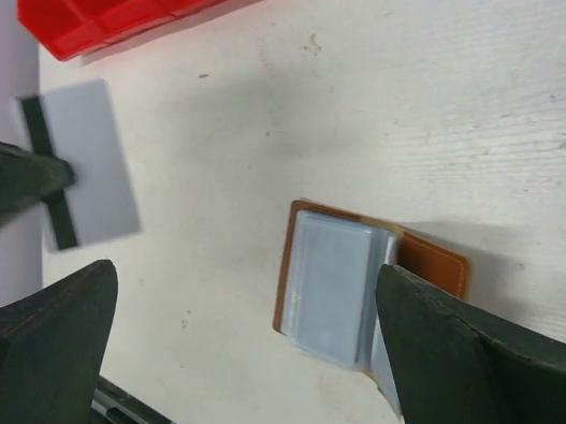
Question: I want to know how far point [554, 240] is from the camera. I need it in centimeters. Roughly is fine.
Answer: 24 cm

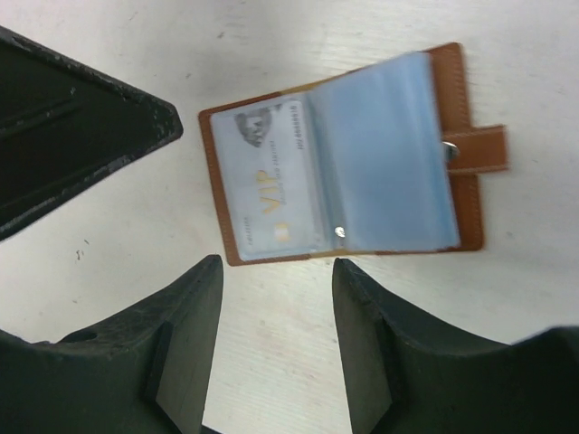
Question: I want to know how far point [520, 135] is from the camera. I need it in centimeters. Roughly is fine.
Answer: 20 cm

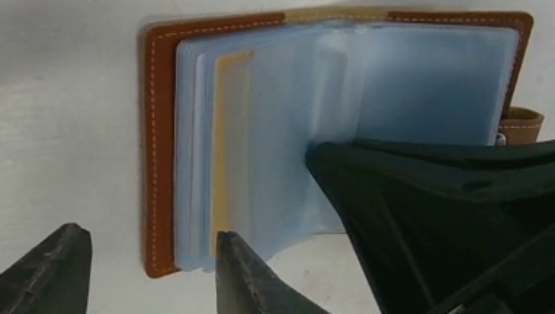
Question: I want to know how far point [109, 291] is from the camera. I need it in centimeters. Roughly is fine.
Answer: 25 cm

